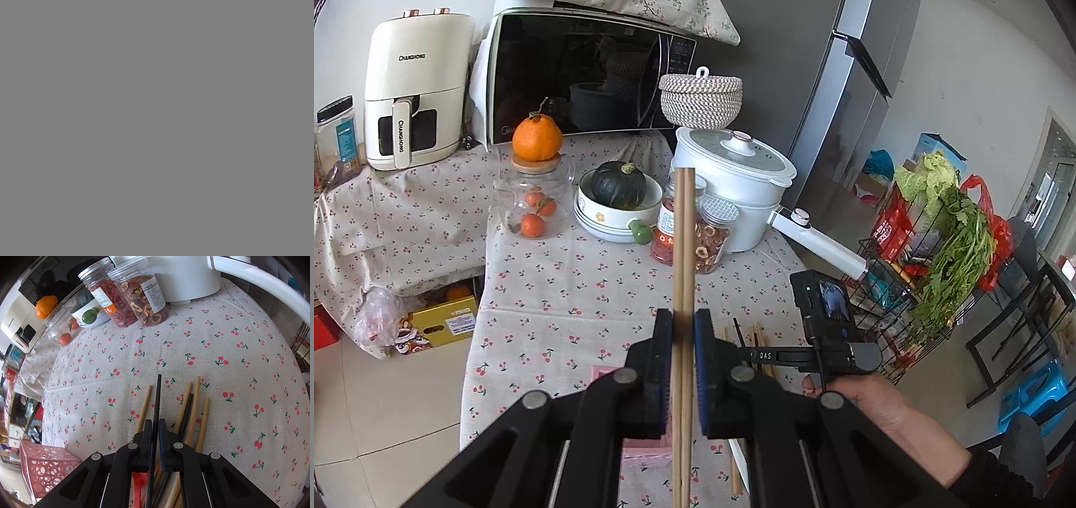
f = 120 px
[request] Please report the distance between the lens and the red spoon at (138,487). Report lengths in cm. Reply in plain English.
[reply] Looks like 10.3 centimeters.
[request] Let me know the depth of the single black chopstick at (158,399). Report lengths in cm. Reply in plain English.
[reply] Roughly 12.8 centimeters.
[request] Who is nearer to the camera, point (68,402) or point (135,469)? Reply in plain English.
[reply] Point (135,469).
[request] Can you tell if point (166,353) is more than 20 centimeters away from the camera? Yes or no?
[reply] No
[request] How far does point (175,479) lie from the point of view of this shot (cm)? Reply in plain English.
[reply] Looks like 10.0 centimeters.
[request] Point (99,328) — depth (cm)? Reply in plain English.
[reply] 23.5 centimeters, roughly.
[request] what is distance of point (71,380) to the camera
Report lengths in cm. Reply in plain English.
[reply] Close to 20.5 centimeters.
